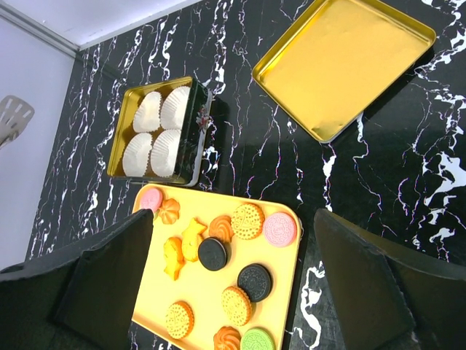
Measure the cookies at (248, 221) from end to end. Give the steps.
Real span ~ 4.9 cm
Edge pixels: (248, 203), (248, 240)
Apparent span = 240 - 203 = 37 px
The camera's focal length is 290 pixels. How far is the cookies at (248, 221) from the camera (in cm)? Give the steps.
Depth = focal length * real span / apparent span = 290 * 4.9 / 37 = 38.4 cm
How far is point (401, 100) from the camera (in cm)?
32.9
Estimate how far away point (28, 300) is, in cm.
6.1
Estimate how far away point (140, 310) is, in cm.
46.0
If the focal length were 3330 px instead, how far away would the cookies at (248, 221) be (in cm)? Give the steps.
Depth = focal length * real span / apparent span = 3330 * 4.9 / 37 = 441.0 cm
